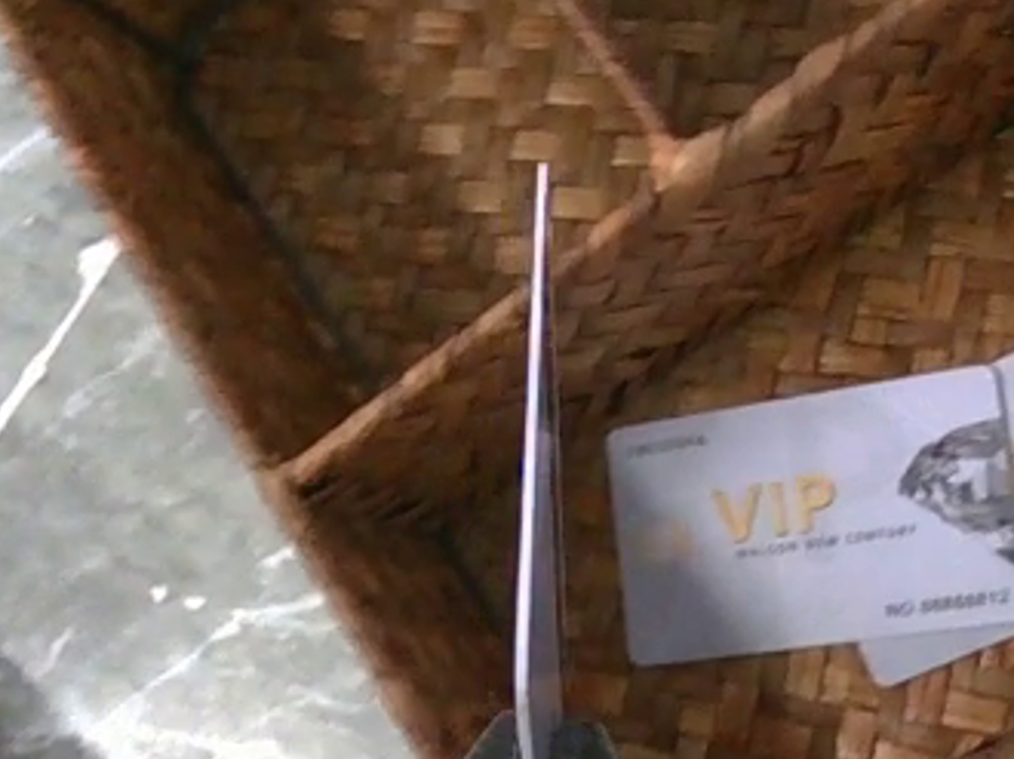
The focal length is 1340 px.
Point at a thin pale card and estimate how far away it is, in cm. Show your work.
Pixel: (815, 511)
Opposite edges: (615, 543), (1012, 493)
Apparent size = sqrt((1012 - 615)^2 + (543 - 493)^2) = 400 px
Real size ≈ 8.6 cm
Depth = focal length * real size / apparent size = 1340 * 8.6 / 400 = 28.8 cm
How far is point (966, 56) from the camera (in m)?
0.242
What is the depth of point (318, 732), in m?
0.324
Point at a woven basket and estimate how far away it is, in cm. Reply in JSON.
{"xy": [941, 90], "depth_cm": 24.8}
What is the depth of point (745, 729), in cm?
29.2
